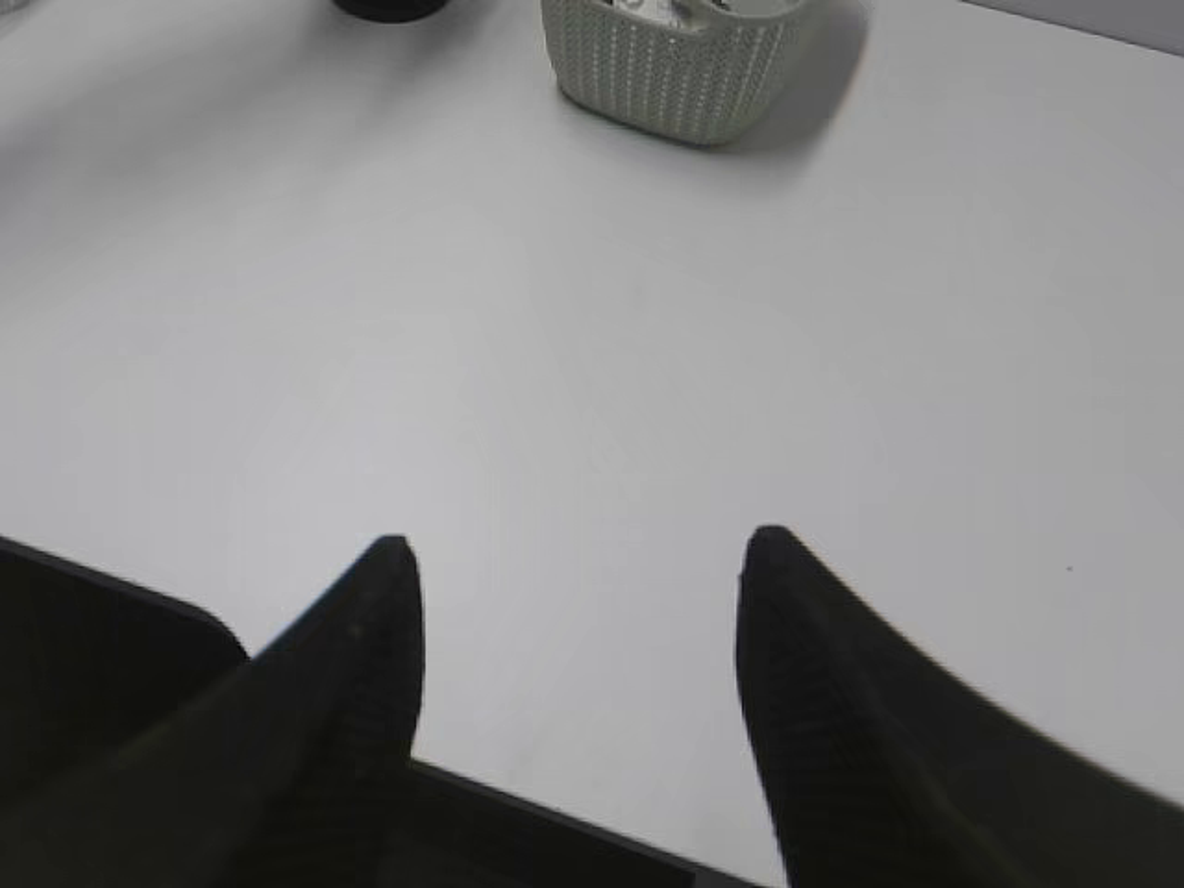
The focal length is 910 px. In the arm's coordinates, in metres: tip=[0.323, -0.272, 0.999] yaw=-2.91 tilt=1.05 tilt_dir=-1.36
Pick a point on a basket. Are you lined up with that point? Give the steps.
Basket: pixel (692, 78)
Where the gripper would land if lowered vertically: (548, 877)
Gap right in the picture ≈ 0.069 m
Gap up in the picture ≈ 0.362 m
Picture right, in the arm's axes = (cos(yaw), sin(yaw)) = (cos(-2.91), sin(-2.91)) = (-0.973, -0.230)
Picture up, in the arm's axes = (-sin(yaw), cos(yaw)) = (0.230, -0.973)
Move = gap right · picture right + gap up · picture up = 0.069 · (-0.973, -0.230) + 0.362 · (0.230, -0.973) = (0.016, -0.368) m
New position = tip + move = (0.323, -0.272) + (0.016, -0.368) = (0.339, -0.640) m
Length of the move = √(0.016² + (-0.368)²) = 0.368 m
Lined up (within 0.02 m)? 0.368 ≥ 0.02, so no
